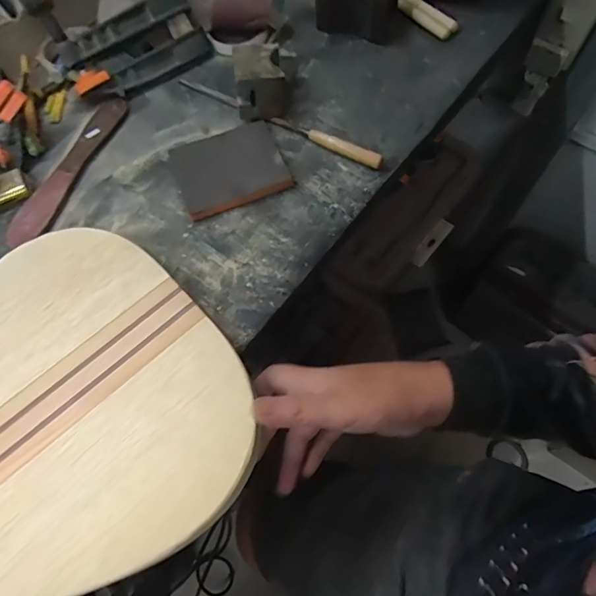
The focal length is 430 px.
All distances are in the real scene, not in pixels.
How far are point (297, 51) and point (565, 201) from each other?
2.175ft

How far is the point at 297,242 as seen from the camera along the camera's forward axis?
0.455 meters

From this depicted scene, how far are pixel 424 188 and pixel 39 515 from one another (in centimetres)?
92.4

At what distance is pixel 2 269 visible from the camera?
41.7 centimetres

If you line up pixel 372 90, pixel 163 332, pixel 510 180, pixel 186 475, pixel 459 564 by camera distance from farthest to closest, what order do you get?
pixel 510 180 → pixel 372 90 → pixel 459 564 → pixel 163 332 → pixel 186 475

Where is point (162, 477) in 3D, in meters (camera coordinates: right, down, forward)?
(-0.106, 0.140, 0.336)

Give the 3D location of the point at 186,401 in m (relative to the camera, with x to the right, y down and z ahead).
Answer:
(-0.092, 0.085, 0.355)

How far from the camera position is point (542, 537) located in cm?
37.6

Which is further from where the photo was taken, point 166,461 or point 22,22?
point 22,22

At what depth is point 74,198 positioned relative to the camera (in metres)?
0.493

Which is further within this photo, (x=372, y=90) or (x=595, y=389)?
(x=372, y=90)

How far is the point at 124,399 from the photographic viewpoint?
1.179 ft

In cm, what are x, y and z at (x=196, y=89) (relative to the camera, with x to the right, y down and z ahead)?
(-12.9, -26.7, 54.9)

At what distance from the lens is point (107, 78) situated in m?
0.526

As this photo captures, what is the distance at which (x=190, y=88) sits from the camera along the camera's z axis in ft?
1.811

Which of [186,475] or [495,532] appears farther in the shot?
[495,532]

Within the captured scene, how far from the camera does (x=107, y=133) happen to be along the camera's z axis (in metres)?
0.528

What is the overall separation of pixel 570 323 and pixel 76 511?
99.8cm

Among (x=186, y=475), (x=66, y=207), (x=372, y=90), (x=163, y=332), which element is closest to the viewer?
(x=186, y=475)

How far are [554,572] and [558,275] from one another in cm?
77.4

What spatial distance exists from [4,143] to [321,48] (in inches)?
15.95

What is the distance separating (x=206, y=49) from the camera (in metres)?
0.553

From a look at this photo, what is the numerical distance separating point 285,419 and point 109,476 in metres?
0.150
